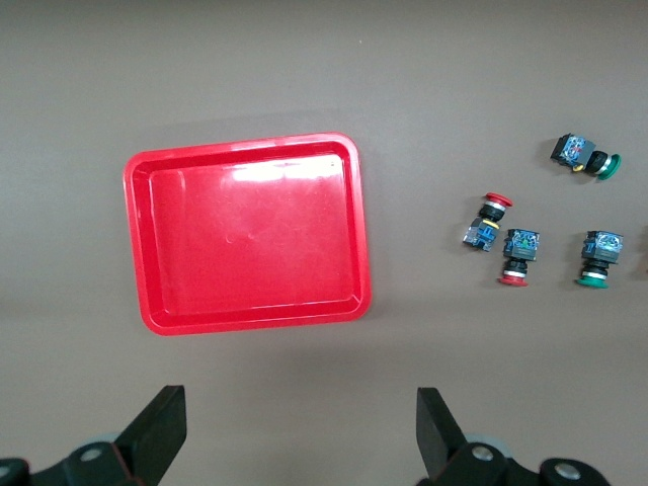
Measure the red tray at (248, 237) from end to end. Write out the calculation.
Physical size ≈ 33.0 cm
Opposite edges: (133, 246), (363, 224)
Apparent size = √((363 − 133)² + (246 − 224)²) = 231 px
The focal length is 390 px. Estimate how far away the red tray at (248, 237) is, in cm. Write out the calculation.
Distance from the camera = focal length × physical size ÷ apparent size = 390 × 33.0 ÷ 231 = 55.7 cm
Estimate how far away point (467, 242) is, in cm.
54.7
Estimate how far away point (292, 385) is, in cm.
59.6
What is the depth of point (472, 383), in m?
0.58
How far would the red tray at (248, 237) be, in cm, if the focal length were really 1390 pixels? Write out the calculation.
Distance from the camera = focal length × physical size ÷ apparent size = 1390 × 33.0 ÷ 231 = 198.6 cm
